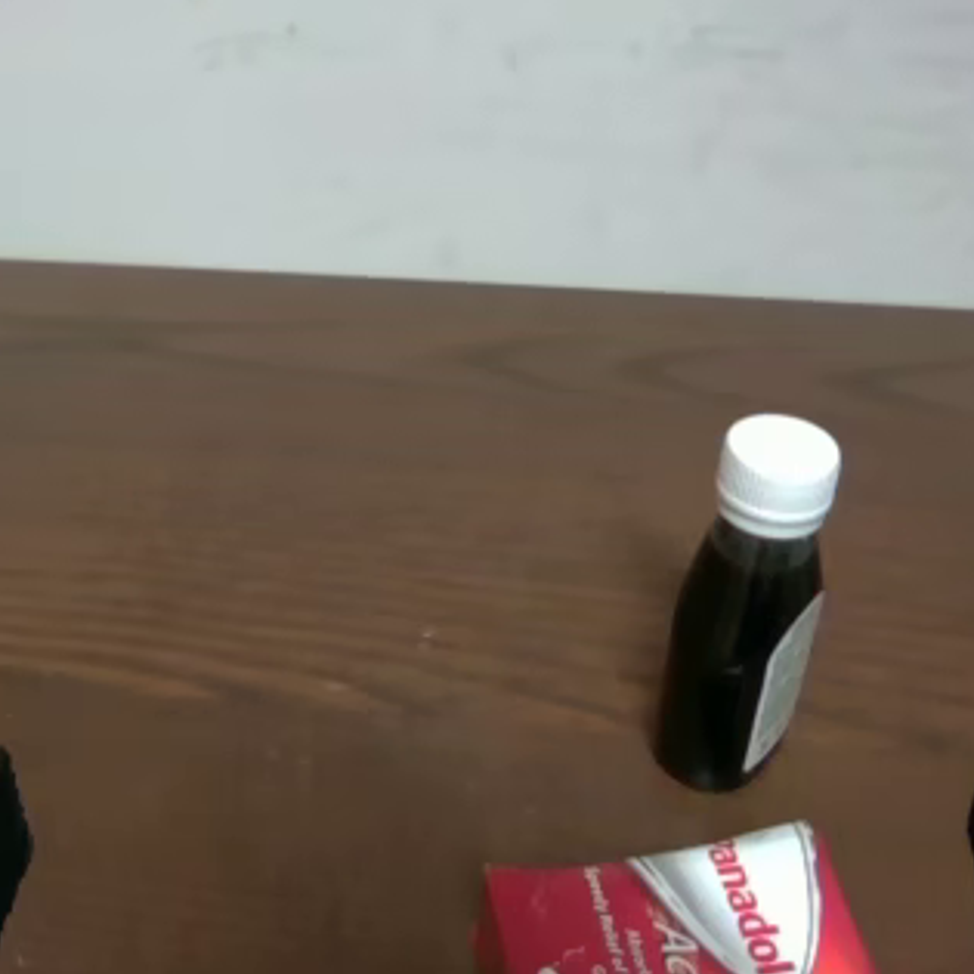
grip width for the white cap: 0.029 m
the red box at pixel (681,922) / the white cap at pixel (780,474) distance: 0.108 m
